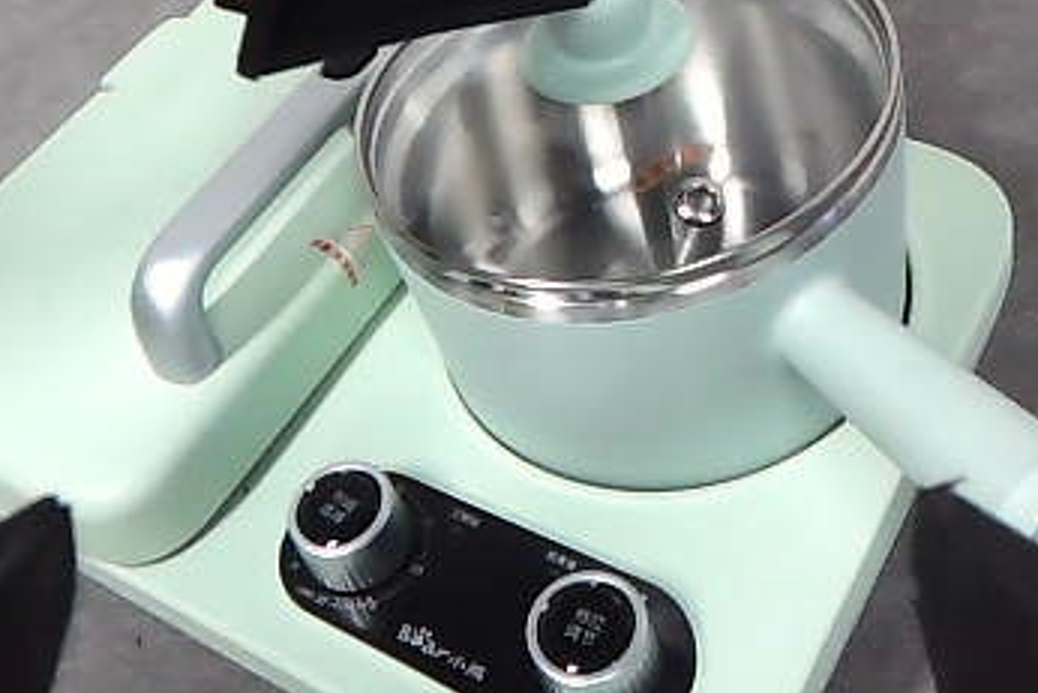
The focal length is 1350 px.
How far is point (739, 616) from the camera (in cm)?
36.4
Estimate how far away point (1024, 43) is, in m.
0.565
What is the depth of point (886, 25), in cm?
36.9
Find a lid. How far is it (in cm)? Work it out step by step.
Location: (697, 64)
Endpoints: (390, 238), (879, 4)
Size in the image = √((879 - 390)² + (238 - 4)²) = 542 px
True size ≈ 15.1 cm
Depth = focal length × true size / size in the image = 1350 × 15.1 / 542 = 37.6 cm
